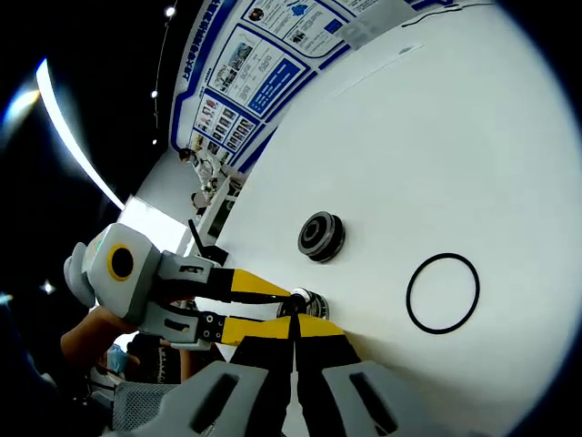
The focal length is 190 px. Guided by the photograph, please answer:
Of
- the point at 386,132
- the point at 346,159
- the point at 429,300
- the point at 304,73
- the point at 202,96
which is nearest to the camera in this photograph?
the point at 429,300

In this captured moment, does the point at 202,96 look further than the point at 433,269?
Yes

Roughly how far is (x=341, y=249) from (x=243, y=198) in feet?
1.71

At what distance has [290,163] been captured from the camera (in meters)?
0.40

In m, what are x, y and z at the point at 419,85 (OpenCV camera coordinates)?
(0.162, -0.181, 0.159)

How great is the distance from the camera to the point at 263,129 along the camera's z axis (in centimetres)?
273.5

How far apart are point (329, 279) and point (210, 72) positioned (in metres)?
2.97

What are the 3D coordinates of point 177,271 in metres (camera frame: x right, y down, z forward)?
(-0.104, 0.041, 0.145)

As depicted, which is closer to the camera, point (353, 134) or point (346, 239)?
point (346, 239)

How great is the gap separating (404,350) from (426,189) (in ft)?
0.35

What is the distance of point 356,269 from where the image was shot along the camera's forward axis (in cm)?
13.4

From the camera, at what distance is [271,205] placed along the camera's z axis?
354mm

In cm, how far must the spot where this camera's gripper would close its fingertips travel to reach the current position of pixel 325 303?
2.2

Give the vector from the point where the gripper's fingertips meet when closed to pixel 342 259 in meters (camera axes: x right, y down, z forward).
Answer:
(0.034, -0.034, 0.025)

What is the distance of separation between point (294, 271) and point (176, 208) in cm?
426.2

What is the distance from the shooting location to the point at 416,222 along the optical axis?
110 mm

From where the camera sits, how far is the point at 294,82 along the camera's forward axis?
1.88 m

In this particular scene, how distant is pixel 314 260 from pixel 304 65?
2354 mm

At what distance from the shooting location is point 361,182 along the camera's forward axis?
0.581ft

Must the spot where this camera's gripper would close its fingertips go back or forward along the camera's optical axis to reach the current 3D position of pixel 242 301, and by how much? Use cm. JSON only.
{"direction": "forward", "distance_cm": 2.1}

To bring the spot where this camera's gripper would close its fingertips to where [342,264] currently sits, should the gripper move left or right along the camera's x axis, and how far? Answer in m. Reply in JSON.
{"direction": "right", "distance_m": 0.034}

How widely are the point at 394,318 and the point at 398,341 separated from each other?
15 mm

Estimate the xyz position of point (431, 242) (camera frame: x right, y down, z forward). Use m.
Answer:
(0.082, 0.010, 0.094)

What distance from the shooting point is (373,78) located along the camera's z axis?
283mm

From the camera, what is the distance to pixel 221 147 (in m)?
3.30

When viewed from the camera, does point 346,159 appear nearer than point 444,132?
No

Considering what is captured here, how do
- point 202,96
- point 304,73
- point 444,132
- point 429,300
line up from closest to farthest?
point 429,300 < point 444,132 < point 304,73 < point 202,96
